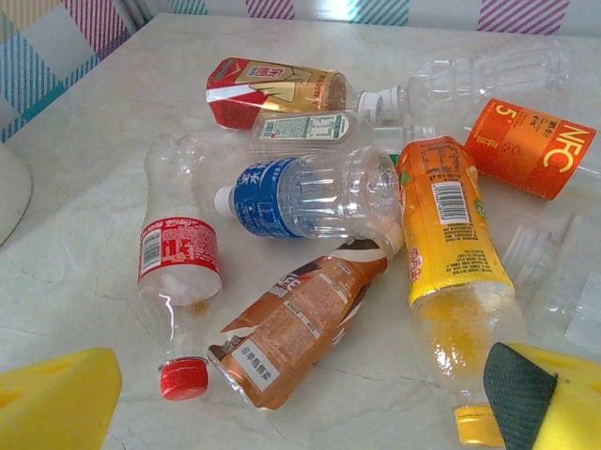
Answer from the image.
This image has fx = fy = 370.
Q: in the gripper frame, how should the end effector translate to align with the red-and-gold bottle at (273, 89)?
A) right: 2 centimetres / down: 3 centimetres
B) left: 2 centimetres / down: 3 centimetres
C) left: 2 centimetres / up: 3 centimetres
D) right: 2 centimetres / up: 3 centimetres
C) left: 2 centimetres / up: 3 centimetres
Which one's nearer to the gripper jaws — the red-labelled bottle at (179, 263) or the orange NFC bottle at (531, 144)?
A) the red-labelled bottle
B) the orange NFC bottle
A) the red-labelled bottle
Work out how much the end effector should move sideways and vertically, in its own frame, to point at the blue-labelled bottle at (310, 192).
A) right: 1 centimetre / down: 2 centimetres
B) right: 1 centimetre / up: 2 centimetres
A) right: 1 centimetre / down: 2 centimetres
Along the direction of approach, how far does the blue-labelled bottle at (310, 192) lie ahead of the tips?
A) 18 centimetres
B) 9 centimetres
A) 18 centimetres
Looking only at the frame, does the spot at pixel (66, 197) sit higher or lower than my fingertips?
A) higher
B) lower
A) higher
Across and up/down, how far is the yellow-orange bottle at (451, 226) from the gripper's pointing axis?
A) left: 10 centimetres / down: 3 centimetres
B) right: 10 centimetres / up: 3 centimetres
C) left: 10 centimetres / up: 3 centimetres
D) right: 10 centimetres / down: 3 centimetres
D) right: 10 centimetres / down: 3 centimetres
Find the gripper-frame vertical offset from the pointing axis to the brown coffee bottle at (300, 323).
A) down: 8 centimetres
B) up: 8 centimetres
A) down: 8 centimetres
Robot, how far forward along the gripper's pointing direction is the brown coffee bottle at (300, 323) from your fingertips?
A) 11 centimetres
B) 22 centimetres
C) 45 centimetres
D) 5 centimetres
A) 11 centimetres
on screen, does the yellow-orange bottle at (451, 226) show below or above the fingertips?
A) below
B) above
B) above
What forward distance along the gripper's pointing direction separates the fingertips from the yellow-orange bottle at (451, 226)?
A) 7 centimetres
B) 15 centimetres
B) 15 centimetres
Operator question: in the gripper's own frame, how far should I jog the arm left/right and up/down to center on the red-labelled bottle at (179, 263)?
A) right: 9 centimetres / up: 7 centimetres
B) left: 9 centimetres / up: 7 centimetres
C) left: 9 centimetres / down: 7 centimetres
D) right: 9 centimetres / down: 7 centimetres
C) left: 9 centimetres / down: 7 centimetres
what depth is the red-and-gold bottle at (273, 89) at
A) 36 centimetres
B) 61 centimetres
A) 36 centimetres
